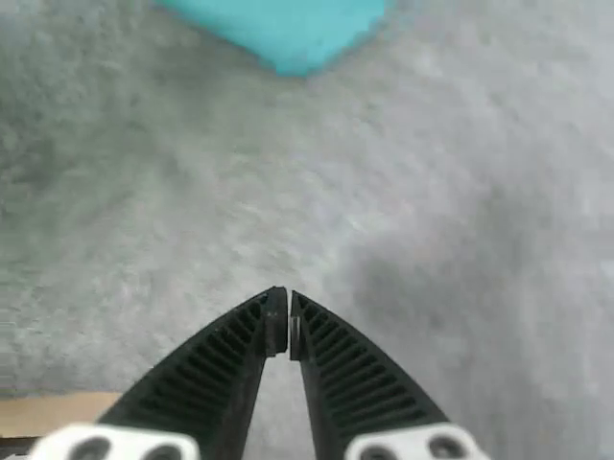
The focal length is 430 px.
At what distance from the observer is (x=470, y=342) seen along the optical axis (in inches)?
8.63

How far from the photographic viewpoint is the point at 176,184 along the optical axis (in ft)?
0.607

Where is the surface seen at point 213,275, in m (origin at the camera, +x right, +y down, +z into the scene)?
(-0.046, 0.020, 0.195)

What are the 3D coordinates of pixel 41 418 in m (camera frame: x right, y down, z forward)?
(-0.128, 0.087, 0.200)

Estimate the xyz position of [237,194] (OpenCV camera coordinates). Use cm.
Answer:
(-3.5, -1.6, 18.9)

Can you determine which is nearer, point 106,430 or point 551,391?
point 106,430

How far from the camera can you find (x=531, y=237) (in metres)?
0.212

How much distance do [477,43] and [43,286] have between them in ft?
0.706

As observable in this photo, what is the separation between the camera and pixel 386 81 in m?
0.188

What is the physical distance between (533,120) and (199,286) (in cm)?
17.1

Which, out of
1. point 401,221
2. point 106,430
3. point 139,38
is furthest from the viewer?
point 401,221

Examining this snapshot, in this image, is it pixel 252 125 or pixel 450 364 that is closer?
pixel 252 125

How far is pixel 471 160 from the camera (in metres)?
0.200

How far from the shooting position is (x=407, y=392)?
0.292 ft

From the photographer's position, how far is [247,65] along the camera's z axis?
18.1 centimetres

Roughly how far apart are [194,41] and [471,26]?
4.67 inches

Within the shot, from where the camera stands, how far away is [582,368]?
0.754ft

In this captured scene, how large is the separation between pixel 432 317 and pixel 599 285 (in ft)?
0.292

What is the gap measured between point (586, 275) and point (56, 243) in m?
0.250

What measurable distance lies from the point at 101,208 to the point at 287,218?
7.8 centimetres

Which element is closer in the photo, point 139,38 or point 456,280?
point 139,38

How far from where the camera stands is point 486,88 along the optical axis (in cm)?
19.5

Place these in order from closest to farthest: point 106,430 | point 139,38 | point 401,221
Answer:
point 106,430 < point 139,38 < point 401,221
